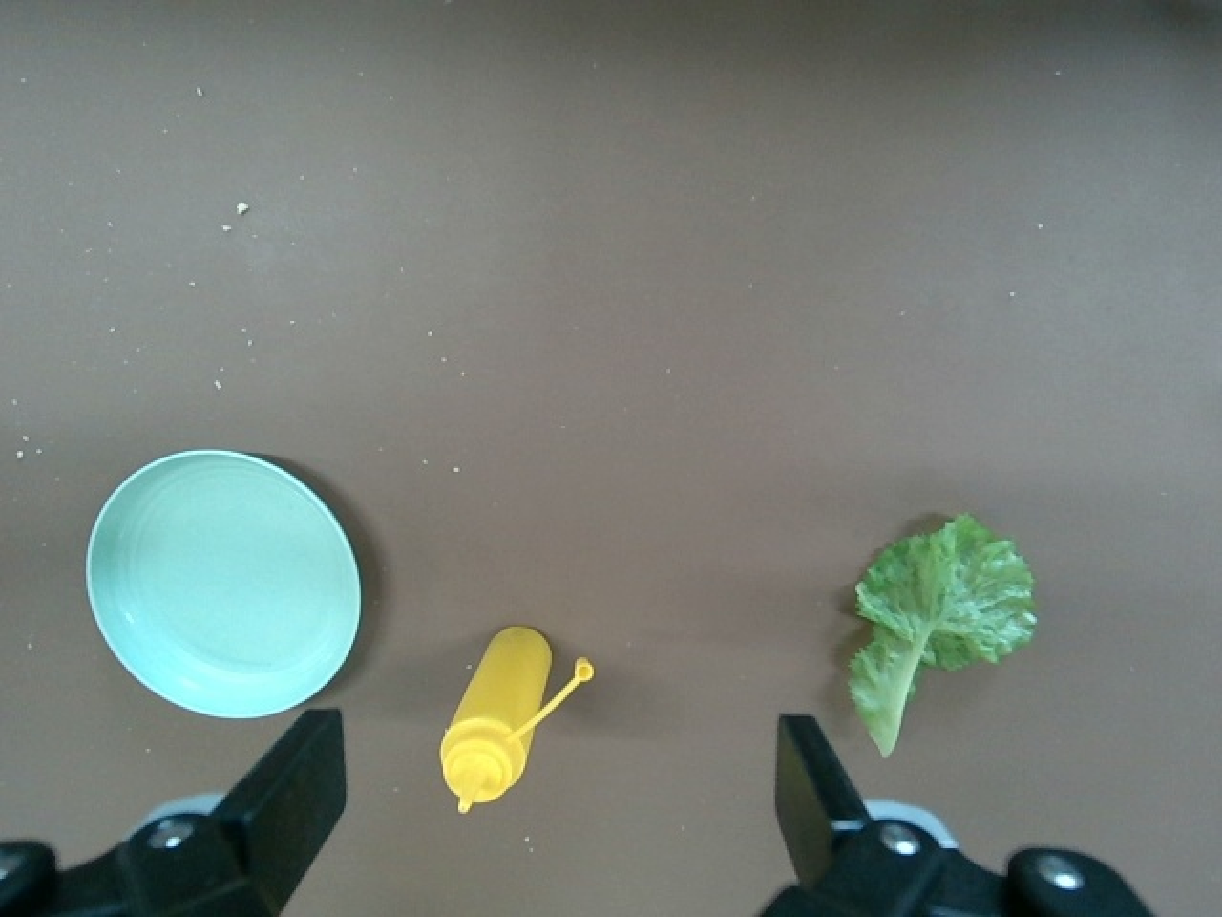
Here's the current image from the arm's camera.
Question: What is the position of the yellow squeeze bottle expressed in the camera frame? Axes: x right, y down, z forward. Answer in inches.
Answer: (-2.8, 6.0, 15.7)

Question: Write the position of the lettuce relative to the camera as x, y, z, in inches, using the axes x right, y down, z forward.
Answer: (8.9, 3.7, 19.9)

